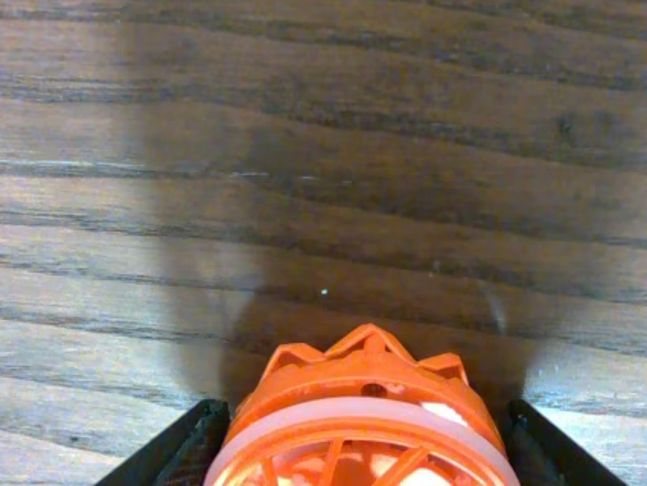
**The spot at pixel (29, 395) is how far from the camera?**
~10.4 centimetres

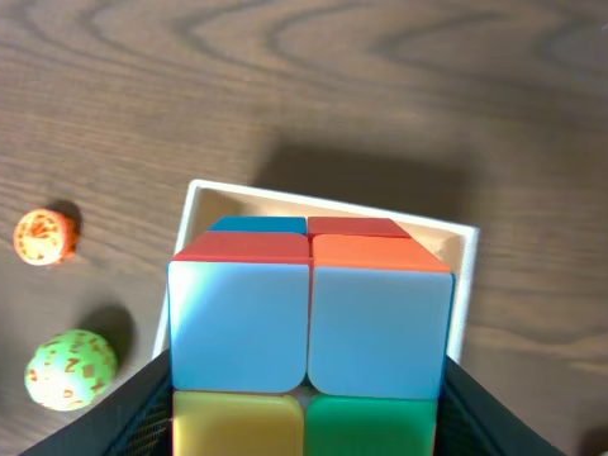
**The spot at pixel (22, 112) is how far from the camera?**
~42.8 centimetres

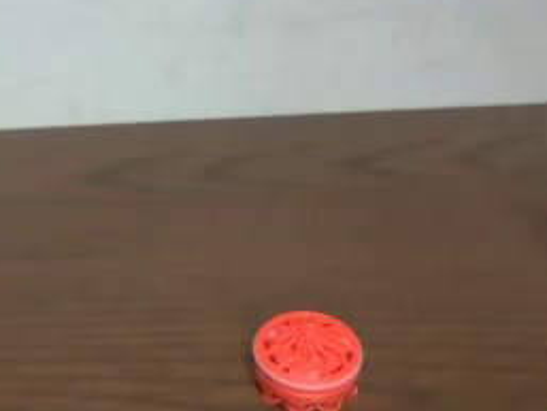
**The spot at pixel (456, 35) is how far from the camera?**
~62.0 centimetres

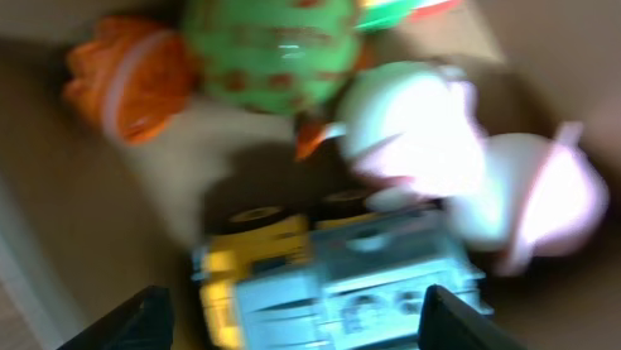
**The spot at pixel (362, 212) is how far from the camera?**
~15.7 centimetres

